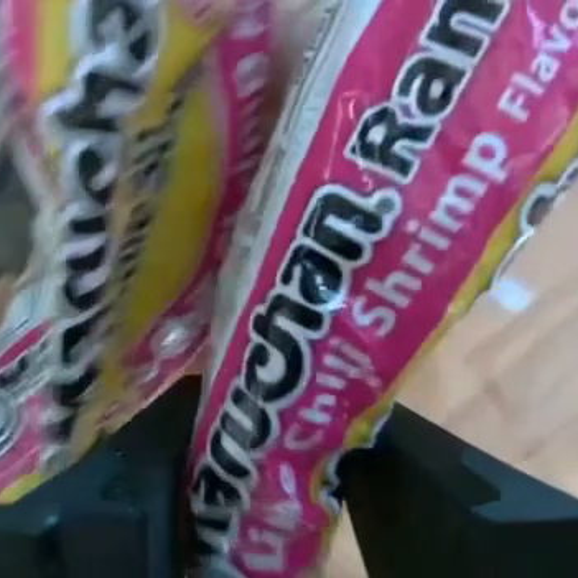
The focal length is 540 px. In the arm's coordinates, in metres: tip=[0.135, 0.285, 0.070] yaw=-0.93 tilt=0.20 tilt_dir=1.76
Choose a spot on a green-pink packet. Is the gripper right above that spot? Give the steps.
Green-pink packet: pixel (376, 282)
Where the gripper would land: (265, 394)
Error right in the picture: about 0.016 m
Error up in the picture: about 0.033 m
Picture right, in the arm's axes = (cos(yaw), sin(yaw)) = (cos(-0.93), sin(-0.93)) = (0.598, -0.802)
Picture up, in the arm's axes = (-sin(yaw), cos(yaw)) = (0.802, 0.598)
Move = error right * picture right + error up * picture up = 0.016 * (0.598, -0.802) + 0.033 * (0.802, 0.598) = (0.036, 0.007) m
Goal = tip + move = (0.135, 0.285) + (0.036, 0.007) = (0.171, 0.292) m
Distance to move = sqrt(0.036^2 + 0.007^2) = 0.037 m
Lined up (within 0.02 m)? 0.037 >= 0.02, so no
